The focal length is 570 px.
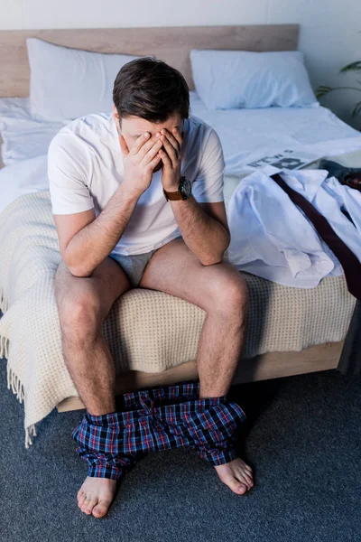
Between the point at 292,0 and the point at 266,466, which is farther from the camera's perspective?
the point at 292,0

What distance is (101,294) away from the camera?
1.37 meters

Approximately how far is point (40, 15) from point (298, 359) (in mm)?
2151

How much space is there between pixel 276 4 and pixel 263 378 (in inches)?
93.5

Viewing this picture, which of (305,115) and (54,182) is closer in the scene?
(54,182)

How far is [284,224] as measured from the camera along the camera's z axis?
1.75 metres

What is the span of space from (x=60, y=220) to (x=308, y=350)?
80 cm

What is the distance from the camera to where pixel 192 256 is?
1.54 m

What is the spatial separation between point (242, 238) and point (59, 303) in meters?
0.62

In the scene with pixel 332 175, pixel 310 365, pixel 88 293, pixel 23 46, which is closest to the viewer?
pixel 88 293

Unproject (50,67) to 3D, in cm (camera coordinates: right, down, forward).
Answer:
(-62, -97, 273)

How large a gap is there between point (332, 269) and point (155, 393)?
596 millimetres

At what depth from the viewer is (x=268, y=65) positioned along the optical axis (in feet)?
9.93

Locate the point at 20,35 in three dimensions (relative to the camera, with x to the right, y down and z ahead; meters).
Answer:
(-0.78, -1.14, 2.80)

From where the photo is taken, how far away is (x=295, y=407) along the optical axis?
1755 mm

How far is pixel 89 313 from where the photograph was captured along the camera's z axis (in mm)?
1318

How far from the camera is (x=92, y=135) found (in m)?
1.39

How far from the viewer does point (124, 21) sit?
2.96 m

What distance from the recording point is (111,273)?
4.81 ft

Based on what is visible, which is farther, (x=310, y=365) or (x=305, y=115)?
(x=305, y=115)

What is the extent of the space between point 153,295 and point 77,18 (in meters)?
1.98

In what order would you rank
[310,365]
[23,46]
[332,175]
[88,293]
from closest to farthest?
[88,293] → [310,365] → [332,175] → [23,46]

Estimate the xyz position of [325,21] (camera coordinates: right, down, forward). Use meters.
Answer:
(0.84, -1.45, 3.34)
